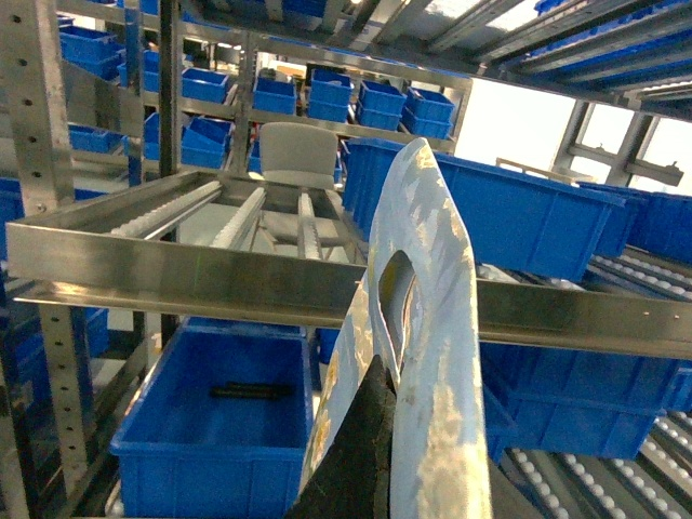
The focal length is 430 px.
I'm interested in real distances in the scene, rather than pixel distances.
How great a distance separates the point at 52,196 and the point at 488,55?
111.3 cm

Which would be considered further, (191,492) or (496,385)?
(496,385)

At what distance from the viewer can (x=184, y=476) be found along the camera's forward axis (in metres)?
0.769

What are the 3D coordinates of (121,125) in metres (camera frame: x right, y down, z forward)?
(-0.624, -0.378, 1.136)

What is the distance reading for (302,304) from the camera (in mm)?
600

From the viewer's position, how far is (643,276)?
1060 mm

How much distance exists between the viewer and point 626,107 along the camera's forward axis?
4.642 ft

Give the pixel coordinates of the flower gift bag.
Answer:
(433,325)

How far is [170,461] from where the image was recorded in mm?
756

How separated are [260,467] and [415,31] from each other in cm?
113.2

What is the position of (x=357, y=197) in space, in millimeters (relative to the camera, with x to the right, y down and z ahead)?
(1, -141, 856)

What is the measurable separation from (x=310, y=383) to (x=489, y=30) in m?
0.956

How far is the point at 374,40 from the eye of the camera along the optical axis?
1254mm

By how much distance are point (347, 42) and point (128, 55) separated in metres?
0.592

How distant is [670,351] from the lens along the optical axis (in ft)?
2.436

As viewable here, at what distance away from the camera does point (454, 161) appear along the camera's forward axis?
2.286 feet

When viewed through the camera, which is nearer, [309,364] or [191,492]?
[191,492]

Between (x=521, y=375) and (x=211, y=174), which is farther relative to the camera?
(x=211, y=174)
